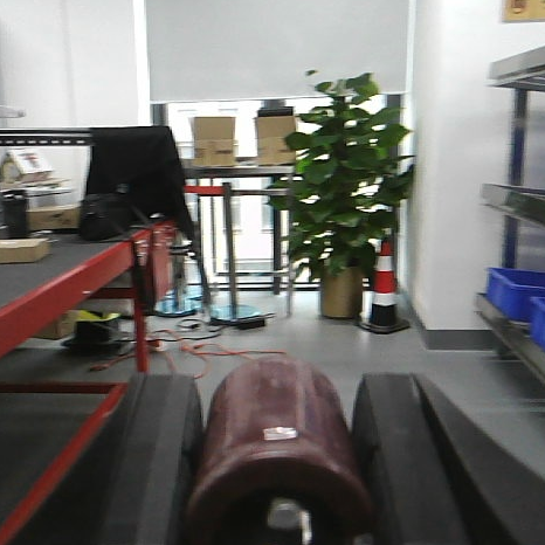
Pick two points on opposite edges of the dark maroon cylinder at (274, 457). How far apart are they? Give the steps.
Physical size ~ 2.5 cm
Edge pixels: (200, 457), (354, 457)
Apparent size = 354 - 200 = 154 px
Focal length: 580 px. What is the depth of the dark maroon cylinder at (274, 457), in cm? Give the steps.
Distance from the camera = focal length * physical size / apparent size = 580 * 2.5 / 154 = 9.4 cm
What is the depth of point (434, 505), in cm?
7.9
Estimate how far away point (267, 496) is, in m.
0.09
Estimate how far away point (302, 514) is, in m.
0.09
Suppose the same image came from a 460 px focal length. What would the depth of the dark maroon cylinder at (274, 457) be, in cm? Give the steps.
Distance from the camera = focal length * physical size / apparent size = 460 * 2.5 / 154 = 7.5 cm
